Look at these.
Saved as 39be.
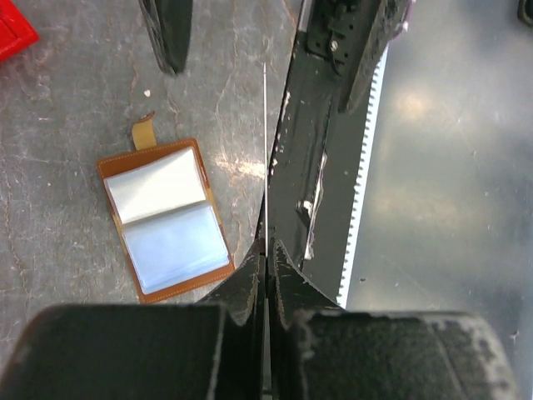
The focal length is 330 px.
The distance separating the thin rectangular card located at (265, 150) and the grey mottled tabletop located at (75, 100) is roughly 20 centimeters.
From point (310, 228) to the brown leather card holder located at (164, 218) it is 17 centimeters.
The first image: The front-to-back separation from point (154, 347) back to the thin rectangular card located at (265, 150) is 33 centimeters.
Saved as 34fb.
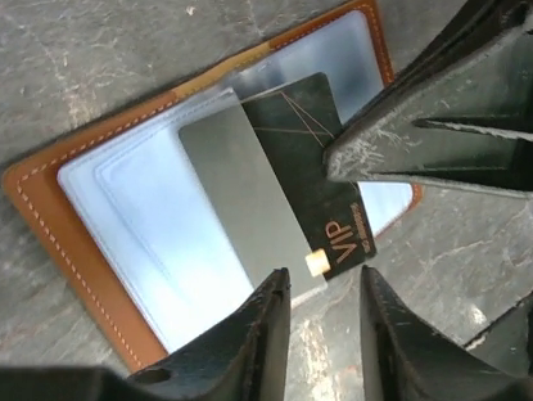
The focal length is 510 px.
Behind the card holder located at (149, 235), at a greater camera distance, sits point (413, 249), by 10 centimeters.
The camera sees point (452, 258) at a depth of 29 centimeters.
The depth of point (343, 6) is 21 centimeters.
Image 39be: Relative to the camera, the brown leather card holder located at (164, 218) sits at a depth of 34 centimeters.
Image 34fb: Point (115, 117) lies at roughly 17 centimeters from the camera.
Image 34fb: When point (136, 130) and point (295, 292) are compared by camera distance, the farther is point (295, 292).
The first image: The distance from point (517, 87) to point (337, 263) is 41 centimeters.
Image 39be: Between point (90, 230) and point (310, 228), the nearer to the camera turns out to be point (90, 230).
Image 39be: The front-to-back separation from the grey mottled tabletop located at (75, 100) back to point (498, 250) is 15 centimeters.
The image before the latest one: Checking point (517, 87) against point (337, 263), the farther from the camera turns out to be point (517, 87).
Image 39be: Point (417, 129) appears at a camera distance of 45 centimeters.
